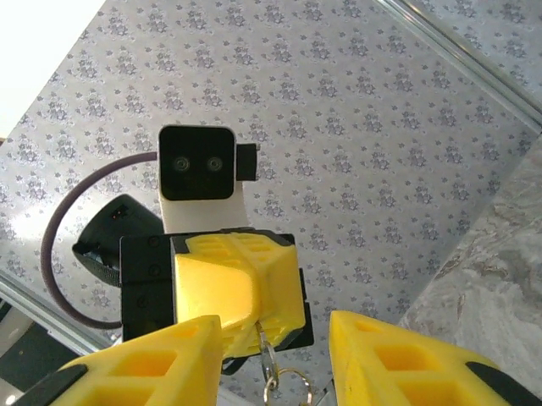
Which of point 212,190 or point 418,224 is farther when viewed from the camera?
point 418,224

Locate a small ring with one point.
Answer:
(286, 382)

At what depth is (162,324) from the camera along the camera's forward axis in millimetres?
173

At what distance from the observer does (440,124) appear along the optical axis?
757 mm

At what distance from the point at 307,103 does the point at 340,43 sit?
6.06 inches

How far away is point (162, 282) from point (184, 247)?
0.155 ft

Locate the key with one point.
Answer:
[268, 358]

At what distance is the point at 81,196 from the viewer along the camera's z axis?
74.9cm

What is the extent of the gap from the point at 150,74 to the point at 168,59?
5.4 centimetres

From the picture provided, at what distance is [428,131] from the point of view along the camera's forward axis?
29.80 inches

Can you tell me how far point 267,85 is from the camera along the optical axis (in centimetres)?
74.5

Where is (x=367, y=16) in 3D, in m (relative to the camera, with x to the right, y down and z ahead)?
(0.215, -0.423, 0.741)

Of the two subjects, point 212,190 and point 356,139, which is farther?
point 356,139

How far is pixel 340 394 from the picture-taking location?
8.3cm

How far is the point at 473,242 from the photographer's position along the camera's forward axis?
2.143 feet

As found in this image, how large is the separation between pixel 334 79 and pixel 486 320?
555 mm

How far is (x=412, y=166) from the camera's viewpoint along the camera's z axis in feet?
2.492

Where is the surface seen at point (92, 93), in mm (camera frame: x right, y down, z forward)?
(-405, -249, 740)

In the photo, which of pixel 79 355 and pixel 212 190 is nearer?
pixel 212 190
